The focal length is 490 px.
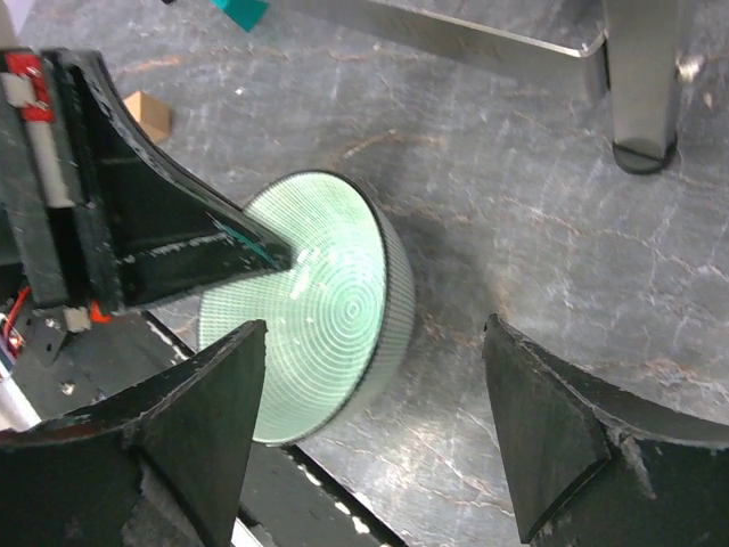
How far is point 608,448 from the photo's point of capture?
0.067 m

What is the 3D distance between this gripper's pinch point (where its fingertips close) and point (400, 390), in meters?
0.093

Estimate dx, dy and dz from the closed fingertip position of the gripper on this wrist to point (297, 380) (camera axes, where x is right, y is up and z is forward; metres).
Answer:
(-0.032, -0.030, 0.071)

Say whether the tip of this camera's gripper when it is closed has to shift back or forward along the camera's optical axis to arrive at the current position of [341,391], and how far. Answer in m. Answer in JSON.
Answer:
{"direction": "forward", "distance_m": 0.058}

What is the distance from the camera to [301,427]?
7.14 inches

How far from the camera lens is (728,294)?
0.174 m

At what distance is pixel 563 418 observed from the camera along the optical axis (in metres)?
0.083

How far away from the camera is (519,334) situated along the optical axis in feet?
0.411

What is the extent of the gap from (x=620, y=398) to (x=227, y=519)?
8.6 centimetres

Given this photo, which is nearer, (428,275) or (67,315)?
(67,315)

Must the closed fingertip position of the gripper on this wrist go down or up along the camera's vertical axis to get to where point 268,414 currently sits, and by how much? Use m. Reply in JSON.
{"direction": "down", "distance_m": 0.040}

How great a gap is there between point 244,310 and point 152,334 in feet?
0.398

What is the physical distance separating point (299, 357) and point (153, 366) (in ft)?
0.465

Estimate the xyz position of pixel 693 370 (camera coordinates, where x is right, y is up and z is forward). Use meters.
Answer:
(0.121, -0.036, 0.176)

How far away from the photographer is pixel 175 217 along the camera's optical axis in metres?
0.211

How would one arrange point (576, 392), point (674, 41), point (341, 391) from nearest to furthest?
point (576, 392), point (674, 41), point (341, 391)

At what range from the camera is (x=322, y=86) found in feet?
0.970

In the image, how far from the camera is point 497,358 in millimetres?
130

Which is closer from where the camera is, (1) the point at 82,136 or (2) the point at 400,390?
(1) the point at 82,136

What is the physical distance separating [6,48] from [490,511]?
0.242m

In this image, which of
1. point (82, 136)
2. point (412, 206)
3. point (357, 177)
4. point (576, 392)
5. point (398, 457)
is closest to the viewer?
point (576, 392)

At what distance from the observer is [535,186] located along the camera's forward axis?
8.58 inches

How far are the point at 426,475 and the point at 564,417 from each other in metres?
0.151

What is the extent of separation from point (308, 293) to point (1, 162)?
131 mm

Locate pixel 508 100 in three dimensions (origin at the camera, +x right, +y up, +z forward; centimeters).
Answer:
(6.9, 8.2, 23.3)

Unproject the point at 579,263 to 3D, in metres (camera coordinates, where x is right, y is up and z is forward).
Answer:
(0.090, 0.004, 0.203)

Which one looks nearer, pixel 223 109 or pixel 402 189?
pixel 402 189
